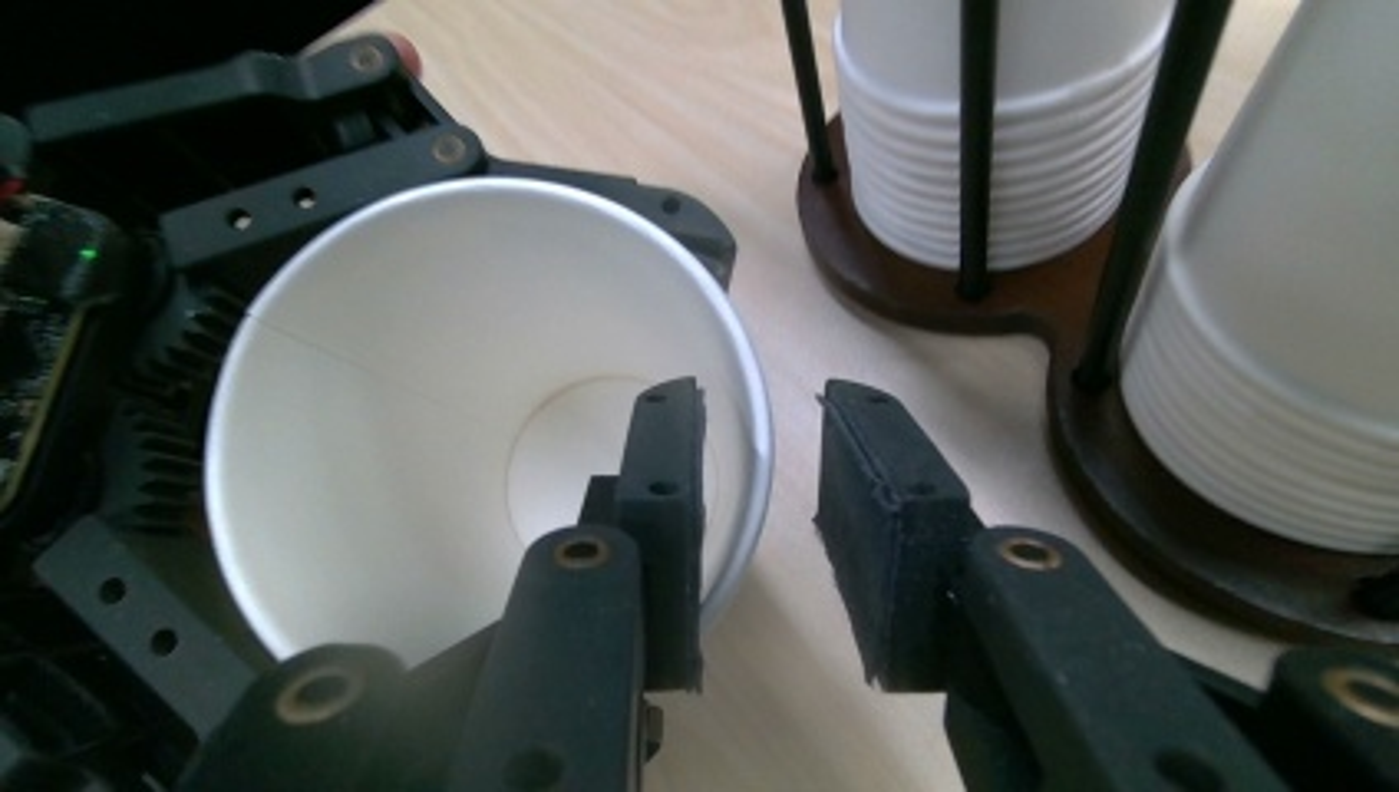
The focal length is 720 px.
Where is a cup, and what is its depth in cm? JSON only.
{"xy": [460, 338], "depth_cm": 12.9}
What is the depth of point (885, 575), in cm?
6.8
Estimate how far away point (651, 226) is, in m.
0.100
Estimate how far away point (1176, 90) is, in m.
0.101
